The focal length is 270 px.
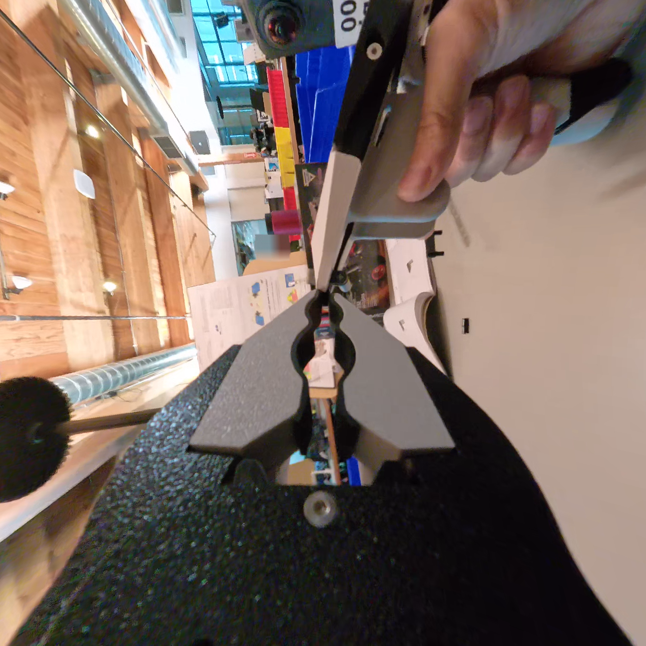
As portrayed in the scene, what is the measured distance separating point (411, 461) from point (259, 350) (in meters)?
0.06

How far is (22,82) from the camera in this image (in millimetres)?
2892

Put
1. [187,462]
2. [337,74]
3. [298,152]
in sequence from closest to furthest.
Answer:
[187,462] → [337,74] → [298,152]

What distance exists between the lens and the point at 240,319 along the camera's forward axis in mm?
695

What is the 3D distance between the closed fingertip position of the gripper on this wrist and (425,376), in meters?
0.08

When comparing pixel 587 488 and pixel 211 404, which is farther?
pixel 587 488

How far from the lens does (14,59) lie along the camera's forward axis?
9.313ft

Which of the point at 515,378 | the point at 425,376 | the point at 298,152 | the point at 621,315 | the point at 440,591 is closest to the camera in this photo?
the point at 440,591

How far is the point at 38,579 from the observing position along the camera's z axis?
2378 millimetres

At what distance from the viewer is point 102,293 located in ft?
10.31

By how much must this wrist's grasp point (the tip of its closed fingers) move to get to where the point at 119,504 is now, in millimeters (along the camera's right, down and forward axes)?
(-40, 51, -99)

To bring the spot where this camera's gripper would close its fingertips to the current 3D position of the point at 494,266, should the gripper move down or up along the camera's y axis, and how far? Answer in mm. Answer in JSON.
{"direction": "up", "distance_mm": 33}

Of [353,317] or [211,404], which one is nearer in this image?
[211,404]

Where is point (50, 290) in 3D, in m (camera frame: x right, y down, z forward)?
(-2.904, -0.343, 2.890)

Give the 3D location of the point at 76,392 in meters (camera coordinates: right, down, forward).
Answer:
(-1.895, 0.537, 2.084)

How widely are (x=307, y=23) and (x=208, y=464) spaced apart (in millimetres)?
226

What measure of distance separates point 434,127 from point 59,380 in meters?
2.82

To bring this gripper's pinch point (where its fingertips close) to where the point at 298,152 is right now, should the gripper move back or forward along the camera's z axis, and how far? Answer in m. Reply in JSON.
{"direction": "forward", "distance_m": 1.873}

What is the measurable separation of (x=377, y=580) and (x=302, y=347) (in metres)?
0.07

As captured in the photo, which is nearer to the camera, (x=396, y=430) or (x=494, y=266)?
(x=396, y=430)

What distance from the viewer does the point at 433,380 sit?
0.08m

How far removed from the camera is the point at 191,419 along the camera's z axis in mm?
71

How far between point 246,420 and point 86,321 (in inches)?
154.33

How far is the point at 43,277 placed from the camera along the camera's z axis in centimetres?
283.0

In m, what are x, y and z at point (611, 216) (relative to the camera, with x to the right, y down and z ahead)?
(0.152, -0.056, 0.143)

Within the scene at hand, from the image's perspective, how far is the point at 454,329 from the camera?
30.2cm

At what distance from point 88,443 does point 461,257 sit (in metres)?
3.27
